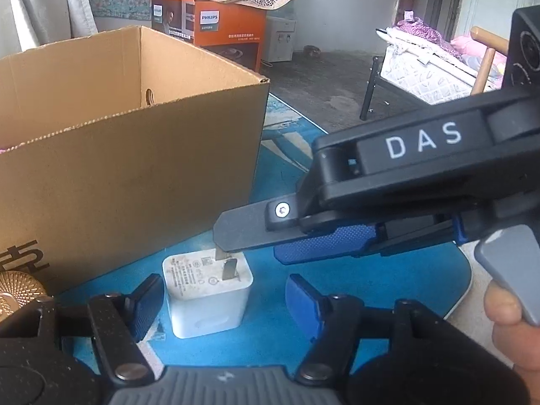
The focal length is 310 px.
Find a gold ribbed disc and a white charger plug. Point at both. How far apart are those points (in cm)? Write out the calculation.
Gold ribbed disc: at (2, 307), depth ≈ 12.5 cm
White charger plug: at (207, 292), depth ≈ 12.7 cm
Offset across the image ≈ 10.9 cm
Depth offset = 12.7 - 12.5 = 0.2 cm
Total distance = sqrt(offset across the image^2 + depth offset^2) = sqrt(10.9^2 + 0.2^2) = 10.9 cm
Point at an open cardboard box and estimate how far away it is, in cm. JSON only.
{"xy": [75, 181], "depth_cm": 14.2}
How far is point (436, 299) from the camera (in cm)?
19.7
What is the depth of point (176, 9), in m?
1.229
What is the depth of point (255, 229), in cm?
11.5
